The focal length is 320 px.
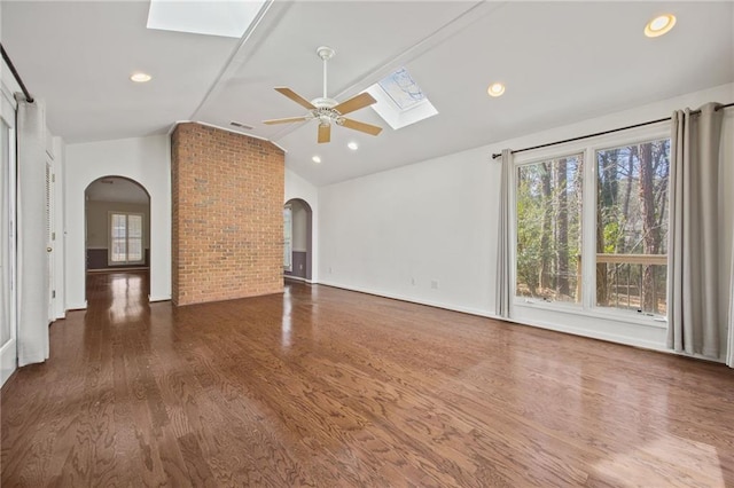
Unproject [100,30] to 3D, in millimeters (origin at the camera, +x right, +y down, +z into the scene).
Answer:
(-2038, -1634, 2434)

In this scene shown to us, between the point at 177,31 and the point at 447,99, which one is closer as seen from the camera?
the point at 177,31

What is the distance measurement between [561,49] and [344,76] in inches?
87.4

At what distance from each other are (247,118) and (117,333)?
353 centimetres

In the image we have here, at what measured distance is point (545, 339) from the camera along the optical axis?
3.74 metres

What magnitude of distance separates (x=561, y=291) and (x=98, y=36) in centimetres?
544

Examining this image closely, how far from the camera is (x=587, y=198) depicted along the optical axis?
389 centimetres

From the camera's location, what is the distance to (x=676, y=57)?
284 centimetres

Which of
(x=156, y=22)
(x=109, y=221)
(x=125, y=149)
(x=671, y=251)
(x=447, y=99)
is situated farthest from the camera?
(x=109, y=221)

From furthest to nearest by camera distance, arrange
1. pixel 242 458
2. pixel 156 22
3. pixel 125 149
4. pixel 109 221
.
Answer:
1. pixel 109 221
2. pixel 125 149
3. pixel 156 22
4. pixel 242 458

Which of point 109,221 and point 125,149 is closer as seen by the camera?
point 125,149

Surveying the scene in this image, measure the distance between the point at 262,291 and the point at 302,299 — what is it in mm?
922

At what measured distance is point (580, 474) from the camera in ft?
5.19

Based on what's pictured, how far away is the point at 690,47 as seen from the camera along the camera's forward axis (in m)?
2.73

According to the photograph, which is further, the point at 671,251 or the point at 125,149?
the point at 125,149

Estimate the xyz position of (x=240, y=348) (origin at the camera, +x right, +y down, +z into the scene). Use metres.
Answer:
(-1.32, 1.09, 3.31)

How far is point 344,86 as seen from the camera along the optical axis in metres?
3.97

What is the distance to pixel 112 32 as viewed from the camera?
2.49m

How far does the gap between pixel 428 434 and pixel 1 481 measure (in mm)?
2096

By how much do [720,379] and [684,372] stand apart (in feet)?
0.71

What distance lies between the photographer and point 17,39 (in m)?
2.32

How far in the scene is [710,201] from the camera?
2.97 m

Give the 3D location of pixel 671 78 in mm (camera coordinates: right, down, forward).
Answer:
(2911, -1584, 3045)
